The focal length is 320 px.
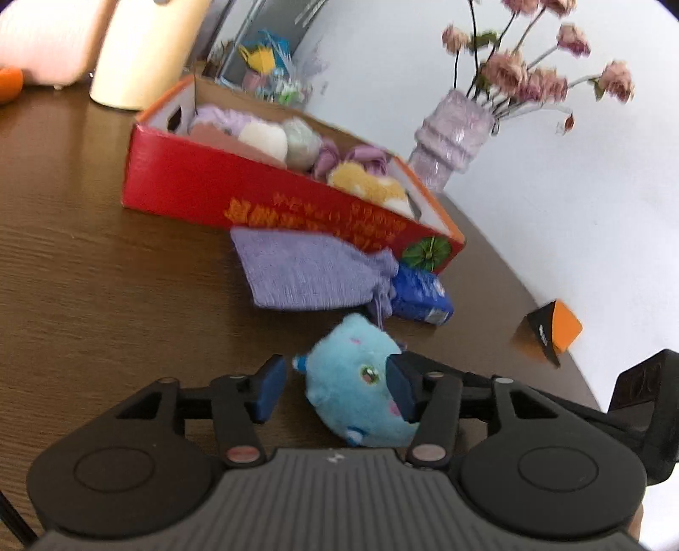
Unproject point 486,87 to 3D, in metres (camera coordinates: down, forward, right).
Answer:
(-0.368, 0.463, 0.278)

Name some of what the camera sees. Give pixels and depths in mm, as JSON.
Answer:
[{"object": "purple pouch", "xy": [296, 271], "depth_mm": 200}, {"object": "red box", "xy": [255, 195], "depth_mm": 224}, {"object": "tabletop", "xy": [84, 254], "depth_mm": 157}, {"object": "blue plush toy", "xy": [357, 381], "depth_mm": 150}]

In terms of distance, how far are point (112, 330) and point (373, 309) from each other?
0.600 ft

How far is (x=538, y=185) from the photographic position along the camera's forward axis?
602mm

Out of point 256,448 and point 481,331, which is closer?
point 256,448

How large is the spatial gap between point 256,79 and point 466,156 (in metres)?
2.159

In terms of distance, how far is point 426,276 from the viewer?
0.310 meters

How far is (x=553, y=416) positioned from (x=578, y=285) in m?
0.619

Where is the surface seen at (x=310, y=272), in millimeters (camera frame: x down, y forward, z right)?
(-8, 205, -18)

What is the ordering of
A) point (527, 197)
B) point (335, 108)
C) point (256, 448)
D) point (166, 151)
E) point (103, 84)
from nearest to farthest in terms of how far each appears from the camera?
1. point (256, 448)
2. point (166, 151)
3. point (103, 84)
4. point (527, 197)
5. point (335, 108)

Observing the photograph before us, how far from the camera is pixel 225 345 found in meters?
0.175

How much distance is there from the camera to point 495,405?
80mm

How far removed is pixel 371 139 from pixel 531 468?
1.319 m

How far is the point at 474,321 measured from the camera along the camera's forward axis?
0.360 m

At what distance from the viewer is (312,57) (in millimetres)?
1919

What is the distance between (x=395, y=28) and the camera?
1148 millimetres

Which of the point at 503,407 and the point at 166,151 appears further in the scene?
the point at 166,151

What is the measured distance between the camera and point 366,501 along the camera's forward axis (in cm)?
4.6
